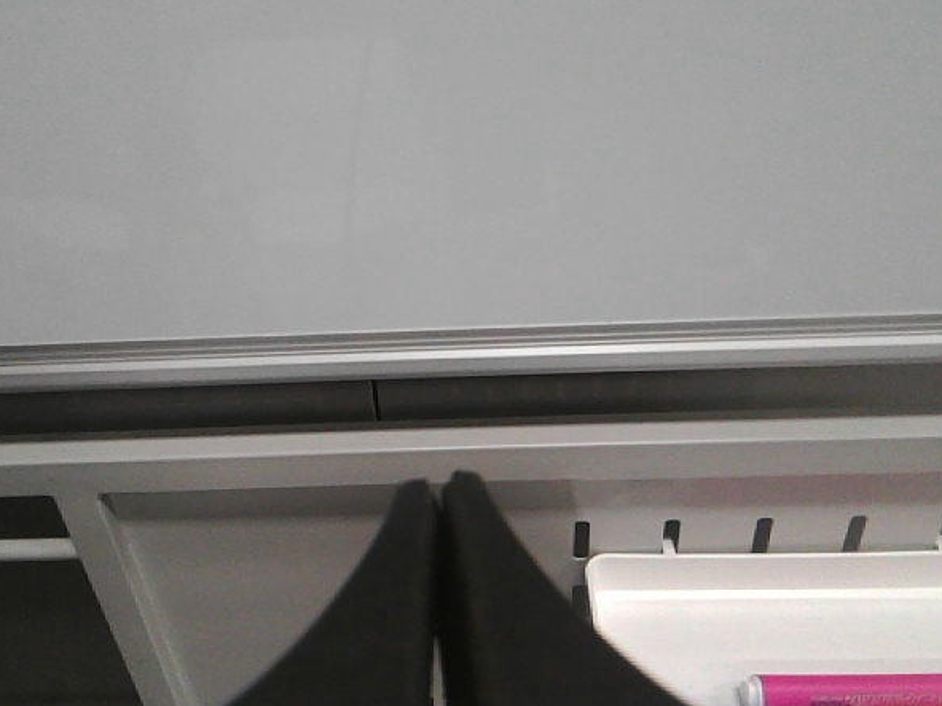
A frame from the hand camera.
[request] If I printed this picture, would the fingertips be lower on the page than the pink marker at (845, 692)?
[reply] no
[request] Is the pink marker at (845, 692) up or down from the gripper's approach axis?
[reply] down
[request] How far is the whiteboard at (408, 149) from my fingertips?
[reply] around 6.8 inches
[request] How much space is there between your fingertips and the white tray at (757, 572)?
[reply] around 11.6 inches
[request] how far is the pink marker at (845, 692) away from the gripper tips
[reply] around 11.3 inches
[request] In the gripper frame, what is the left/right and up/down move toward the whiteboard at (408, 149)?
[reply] left 0.4 inches / up 1.3 inches
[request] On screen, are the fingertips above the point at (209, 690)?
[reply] yes
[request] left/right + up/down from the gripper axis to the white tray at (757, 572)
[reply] right 5.7 inches / down 6.4 inches
